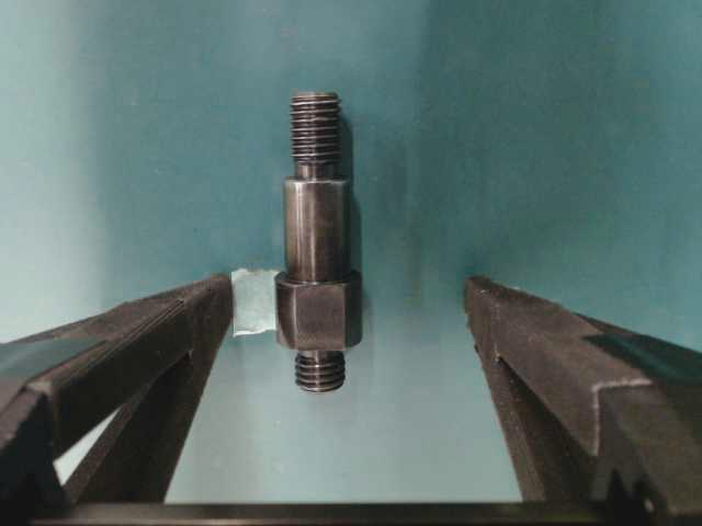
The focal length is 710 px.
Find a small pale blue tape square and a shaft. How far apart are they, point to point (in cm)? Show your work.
Small pale blue tape square: pixel (255, 301), depth ≈ 17.1 cm
Shaft: pixel (316, 285), depth ≈ 15.8 cm
Gap across the image ≈ 1.6 cm
Depth gap = 17.1 − 15.8 = 1.3 cm
Distance = √(gap across the image² + depth gap²) = √(1.6² + 1.3²) = 2.1 cm
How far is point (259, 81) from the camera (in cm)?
15.6
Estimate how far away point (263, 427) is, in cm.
18.1
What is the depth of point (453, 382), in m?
0.182
